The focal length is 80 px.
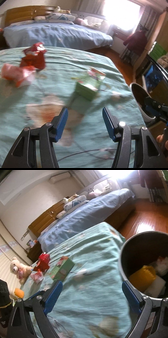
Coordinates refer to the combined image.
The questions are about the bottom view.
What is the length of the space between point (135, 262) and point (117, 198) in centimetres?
106.5

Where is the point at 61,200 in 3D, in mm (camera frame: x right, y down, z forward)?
(-833, -1877, 2289)

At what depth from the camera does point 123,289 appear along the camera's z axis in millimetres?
96

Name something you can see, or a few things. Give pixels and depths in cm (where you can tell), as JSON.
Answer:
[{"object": "crumpled white wrapper", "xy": [164, 263]}, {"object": "round bin", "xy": [154, 265], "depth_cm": 18.7}, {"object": "wooden floor", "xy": [148, 221], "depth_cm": 84.1}, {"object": "teddy bear", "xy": [18, 269]}, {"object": "orange foam net", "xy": [142, 277]}]

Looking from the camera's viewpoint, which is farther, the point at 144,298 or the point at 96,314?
the point at 96,314

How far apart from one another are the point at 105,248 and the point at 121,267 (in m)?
0.08

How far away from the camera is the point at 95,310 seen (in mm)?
120

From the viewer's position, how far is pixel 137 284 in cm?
16.6

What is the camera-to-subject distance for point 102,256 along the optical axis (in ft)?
0.67

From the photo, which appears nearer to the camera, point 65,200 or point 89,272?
point 89,272

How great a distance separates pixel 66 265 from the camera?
24.0 cm

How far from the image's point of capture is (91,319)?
0.11 m

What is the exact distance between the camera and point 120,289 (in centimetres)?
12.2

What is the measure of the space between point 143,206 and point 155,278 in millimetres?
1904

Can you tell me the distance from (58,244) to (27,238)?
222.7 centimetres

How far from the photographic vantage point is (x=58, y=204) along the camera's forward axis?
228.8 centimetres

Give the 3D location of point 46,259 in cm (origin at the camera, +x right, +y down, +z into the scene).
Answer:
(-19.5, 2.6, 38.0)

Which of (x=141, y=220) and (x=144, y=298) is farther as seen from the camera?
(x=141, y=220)
